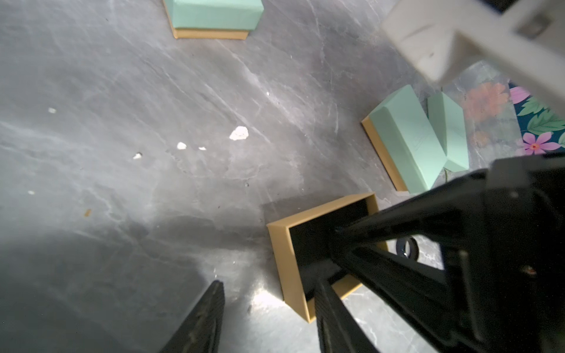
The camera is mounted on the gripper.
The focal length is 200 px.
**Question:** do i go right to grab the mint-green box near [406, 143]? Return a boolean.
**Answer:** true

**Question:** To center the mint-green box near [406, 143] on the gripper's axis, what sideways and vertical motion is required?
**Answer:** 112 mm to the right; 37 mm up

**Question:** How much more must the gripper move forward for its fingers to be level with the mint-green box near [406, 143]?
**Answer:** 97 mm

